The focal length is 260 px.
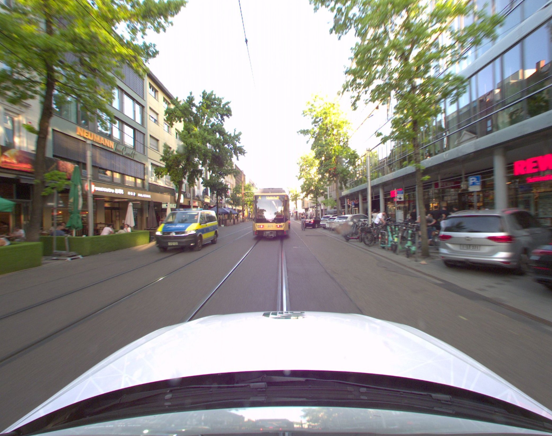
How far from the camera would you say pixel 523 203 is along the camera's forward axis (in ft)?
42.3

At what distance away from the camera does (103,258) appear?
10.6m

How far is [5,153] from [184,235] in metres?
8.19

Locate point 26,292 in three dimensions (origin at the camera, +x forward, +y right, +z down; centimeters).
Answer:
(579, -551, 161)

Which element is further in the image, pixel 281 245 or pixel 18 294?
pixel 281 245

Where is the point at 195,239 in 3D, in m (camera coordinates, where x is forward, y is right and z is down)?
(11.81, -3.66, 0.95)

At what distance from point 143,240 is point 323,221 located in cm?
1848

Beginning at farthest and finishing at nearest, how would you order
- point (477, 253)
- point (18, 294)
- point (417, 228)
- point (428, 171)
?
1. point (428, 171)
2. point (417, 228)
3. point (477, 253)
4. point (18, 294)

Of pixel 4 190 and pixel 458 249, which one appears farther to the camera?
pixel 4 190

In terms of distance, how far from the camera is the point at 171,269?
25.8ft

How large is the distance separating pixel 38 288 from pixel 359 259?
905 cm

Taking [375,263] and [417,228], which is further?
[417,228]

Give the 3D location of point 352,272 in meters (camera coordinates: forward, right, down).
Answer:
(6.94, 2.08, 1.46)

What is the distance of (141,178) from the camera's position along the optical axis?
84.1ft

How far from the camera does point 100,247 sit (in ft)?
40.0

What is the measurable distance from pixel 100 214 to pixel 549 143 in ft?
86.4

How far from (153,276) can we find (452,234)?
8175mm

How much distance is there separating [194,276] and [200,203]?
31.4 metres

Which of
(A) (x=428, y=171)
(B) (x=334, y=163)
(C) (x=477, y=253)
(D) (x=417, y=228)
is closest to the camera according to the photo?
(C) (x=477, y=253)

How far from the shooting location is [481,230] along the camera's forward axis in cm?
637

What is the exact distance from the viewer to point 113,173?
21.3m

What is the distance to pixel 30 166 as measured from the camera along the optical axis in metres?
12.2

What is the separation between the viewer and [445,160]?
44.0 feet
